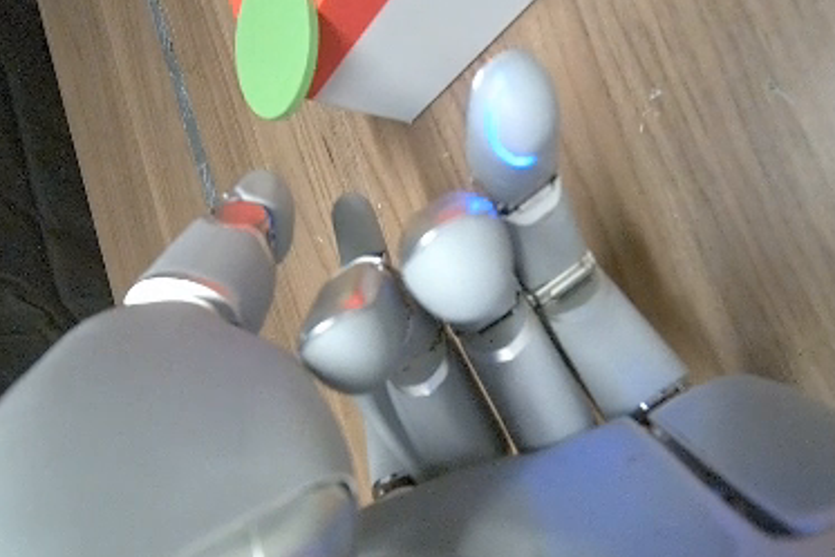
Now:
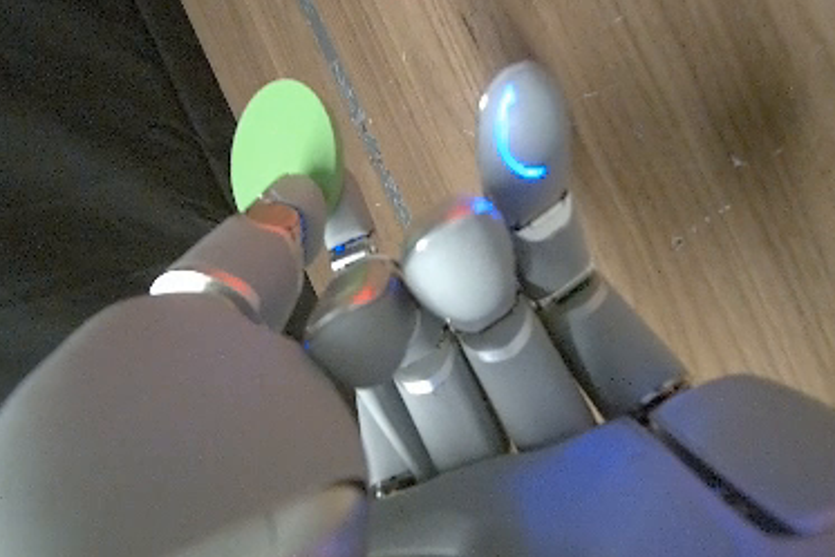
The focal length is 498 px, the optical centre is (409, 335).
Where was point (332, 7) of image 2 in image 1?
[209, 116]
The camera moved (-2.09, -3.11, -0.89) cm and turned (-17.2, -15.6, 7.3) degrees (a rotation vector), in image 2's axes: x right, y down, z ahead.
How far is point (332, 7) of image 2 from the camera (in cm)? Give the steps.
In image 1: (209, 116)
Lens distortion: small, but non-square pixels can throw off triangulation
Depth ≈ 34.6 cm
